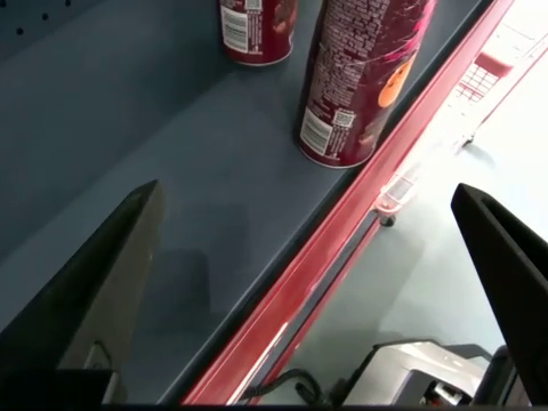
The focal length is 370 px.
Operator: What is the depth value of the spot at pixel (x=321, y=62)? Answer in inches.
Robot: Maybe 8.6 inches.
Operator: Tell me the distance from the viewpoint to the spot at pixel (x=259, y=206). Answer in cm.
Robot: 26.6 centimeters from the camera.
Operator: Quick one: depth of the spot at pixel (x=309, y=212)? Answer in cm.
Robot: Estimated at 26.5 centimeters.
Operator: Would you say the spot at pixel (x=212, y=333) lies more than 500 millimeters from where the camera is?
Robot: No.
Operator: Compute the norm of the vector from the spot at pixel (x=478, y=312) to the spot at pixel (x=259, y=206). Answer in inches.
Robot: Somewhere around 50.1 inches.
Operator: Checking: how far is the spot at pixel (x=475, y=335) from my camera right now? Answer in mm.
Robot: I'd say 1217 millimeters.
